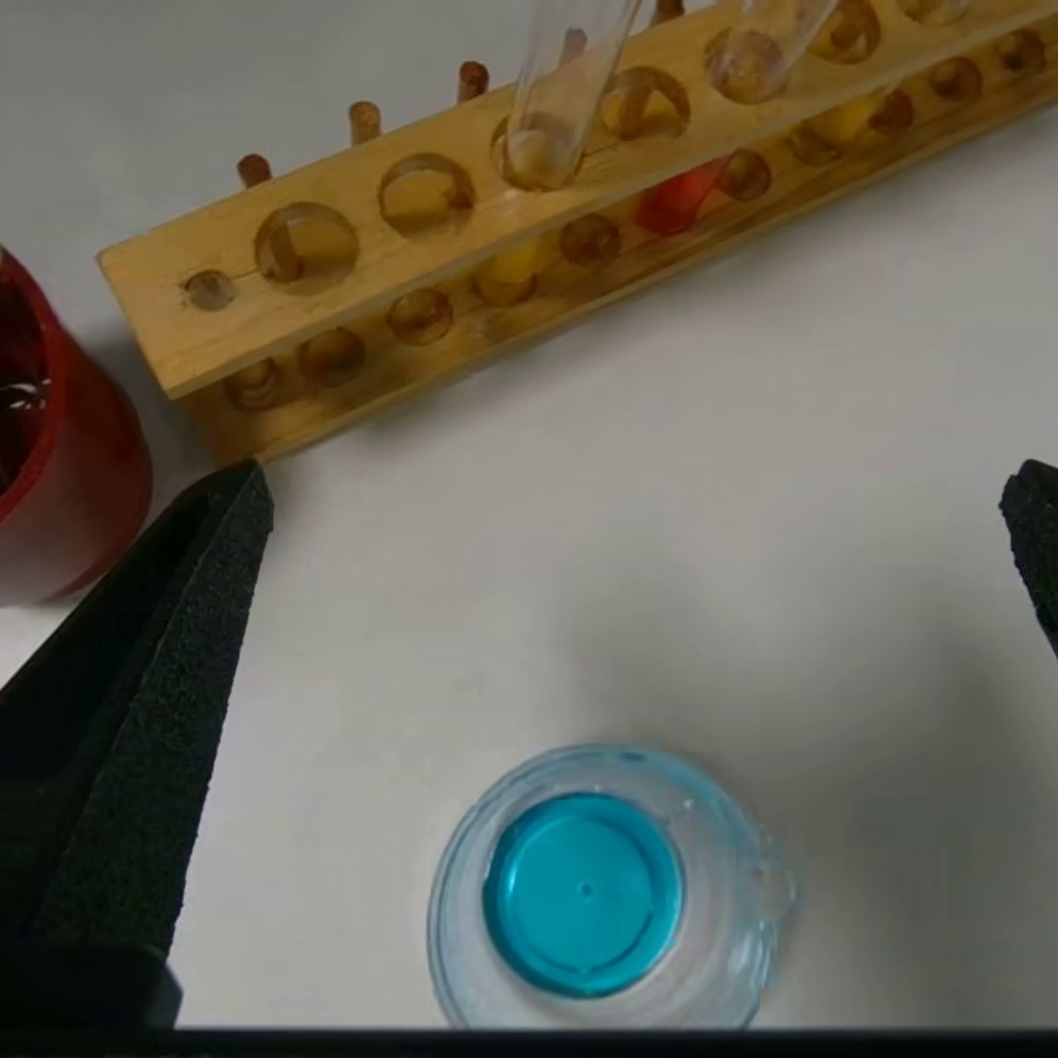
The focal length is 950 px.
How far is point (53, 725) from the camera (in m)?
0.08
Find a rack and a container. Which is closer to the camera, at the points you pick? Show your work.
Rack: pixel (373, 256), depth ≈ 21.3 cm
Container: pixel (726, 882), depth ≈ 28.0 cm
Depths: 21.3 < 28.0
Closer to the camera: rack
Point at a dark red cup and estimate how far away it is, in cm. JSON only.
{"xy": [74, 470], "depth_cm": 21.0}
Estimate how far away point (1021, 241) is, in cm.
34.0
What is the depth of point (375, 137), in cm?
21.8
